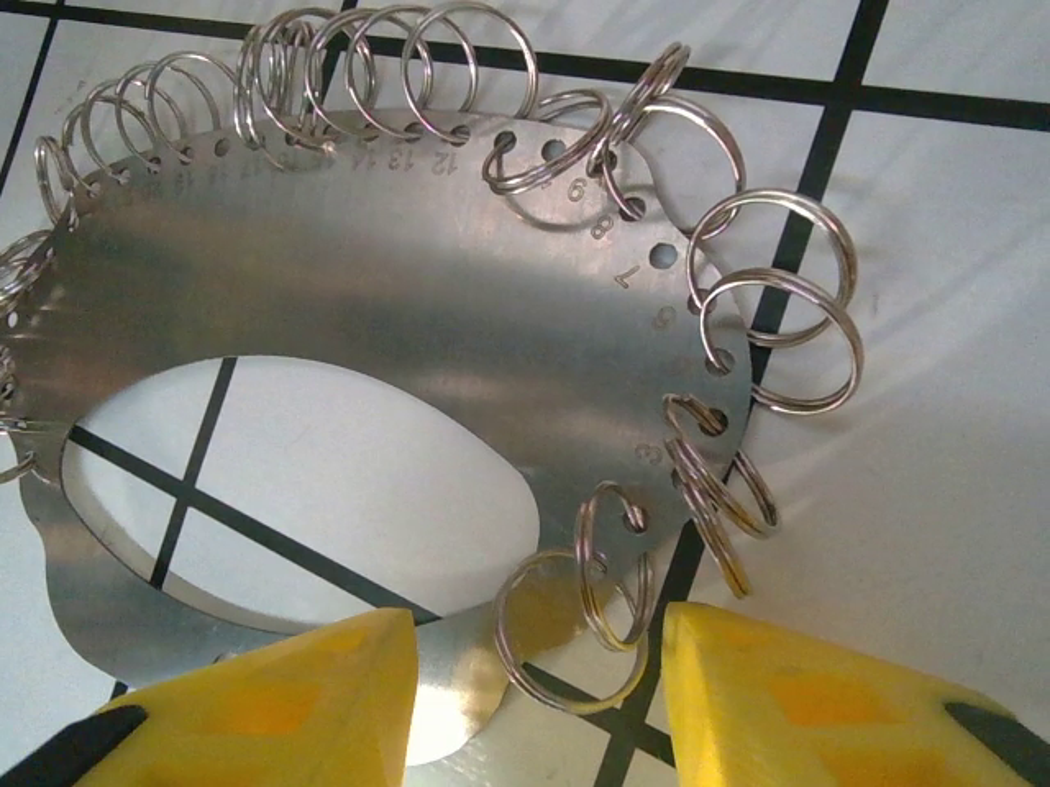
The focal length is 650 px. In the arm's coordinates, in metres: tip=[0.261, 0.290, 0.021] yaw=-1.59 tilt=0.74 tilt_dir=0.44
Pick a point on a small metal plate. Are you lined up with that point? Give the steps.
Small metal plate: pixel (522, 312)
Spot straight below the gripper: (560, 629)
Error right in the image ≈ -0.005 m
Error up in the image ≈ 0.052 m
Image right, in the arm's axes = (cos(yaw), sin(yaw)) = (cos(-1.59), sin(-1.59)) = (-0.019, -1.000)
Image up, in the arm's axes = (-sin(yaw), cos(yaw)) = (1.000, -0.019)
Move = error right · image right + error up · image up = -0.005 · (-0.019, -1.000) + 0.052 · (1.000, -0.019) = (0.052, 0.004) m
New position = tip + move = (0.261, 0.290) + (0.052, 0.004) = (0.313, 0.294) m
Distance to move = √(0.052² + 0.004²) = 0.052 m
Lined up (within 0.02 m)? 0.052 ≥ 0.02, so no
